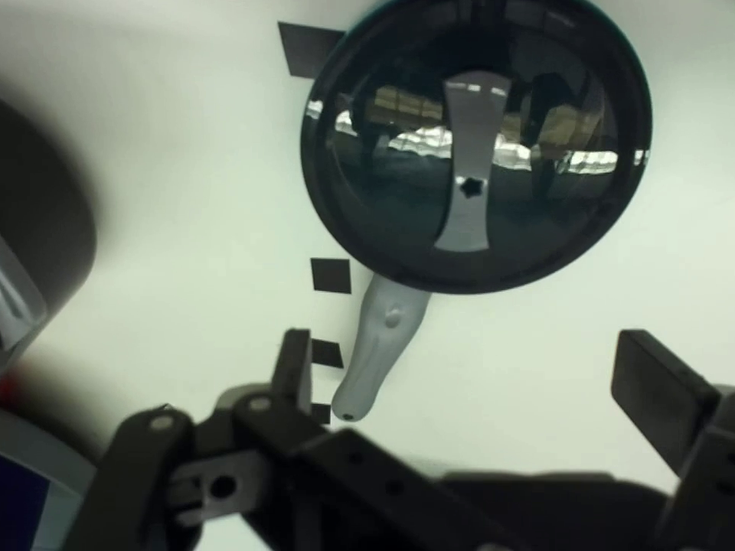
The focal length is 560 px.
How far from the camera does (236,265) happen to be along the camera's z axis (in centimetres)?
26.5

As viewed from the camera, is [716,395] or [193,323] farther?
[193,323]

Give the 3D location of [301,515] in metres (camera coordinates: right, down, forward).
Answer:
(-0.011, 0.041, 0.096)

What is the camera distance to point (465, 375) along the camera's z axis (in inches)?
11.80

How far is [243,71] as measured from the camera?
0.21 m

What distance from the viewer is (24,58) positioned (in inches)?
8.23

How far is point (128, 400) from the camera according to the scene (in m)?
0.34

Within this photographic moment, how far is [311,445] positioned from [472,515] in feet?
0.10

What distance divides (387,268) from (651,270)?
0.12m

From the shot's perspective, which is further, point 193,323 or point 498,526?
point 193,323

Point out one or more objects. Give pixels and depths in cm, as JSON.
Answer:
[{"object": "handle", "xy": [383, 345], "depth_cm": 25.8}, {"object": "pot", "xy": [26, 198], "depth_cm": 19.2}, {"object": "lid", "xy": [475, 145], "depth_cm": 18.2}]

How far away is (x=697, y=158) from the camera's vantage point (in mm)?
212

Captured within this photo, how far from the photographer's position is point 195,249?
10.27 inches

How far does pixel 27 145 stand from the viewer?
20.4 centimetres

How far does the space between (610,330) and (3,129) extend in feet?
0.88

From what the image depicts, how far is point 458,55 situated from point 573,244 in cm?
7.9

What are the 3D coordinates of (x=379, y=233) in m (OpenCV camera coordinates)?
(0.004, -0.016, 0.209)

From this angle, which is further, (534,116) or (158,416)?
(534,116)
